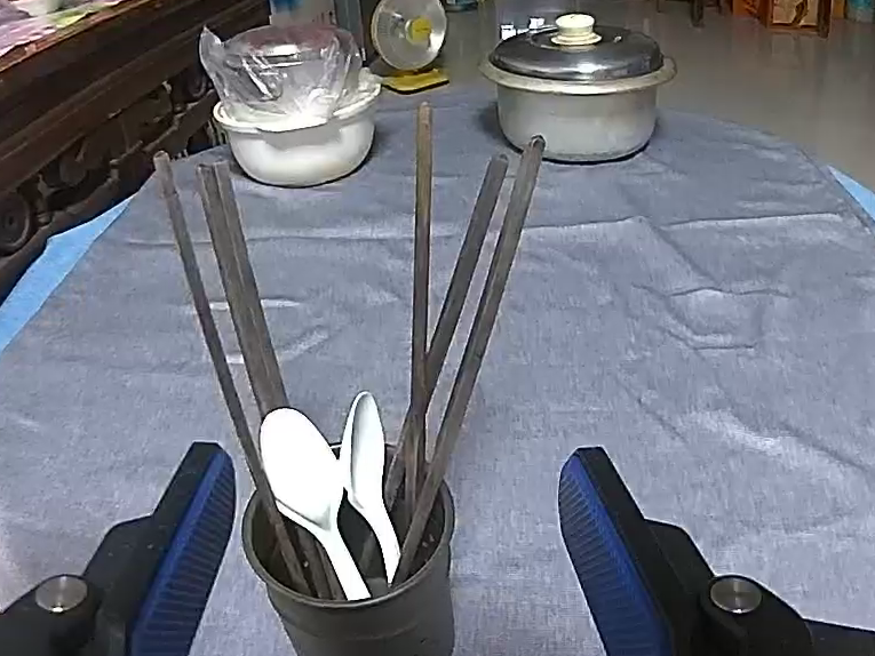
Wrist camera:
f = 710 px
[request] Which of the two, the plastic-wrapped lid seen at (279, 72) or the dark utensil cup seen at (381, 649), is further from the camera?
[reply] The plastic-wrapped lid.
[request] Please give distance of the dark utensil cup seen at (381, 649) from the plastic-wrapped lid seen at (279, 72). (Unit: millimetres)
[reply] Roughly 564 millimetres.
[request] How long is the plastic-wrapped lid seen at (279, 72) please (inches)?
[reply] Roughly 6.3 inches.
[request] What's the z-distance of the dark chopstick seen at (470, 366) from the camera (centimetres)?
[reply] Roughly 25.7 centimetres.
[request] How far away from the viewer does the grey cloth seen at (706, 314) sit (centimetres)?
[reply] Roughly 49.0 centimetres.
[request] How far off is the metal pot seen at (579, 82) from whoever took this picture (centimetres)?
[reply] Roughly 67.2 centimetres.
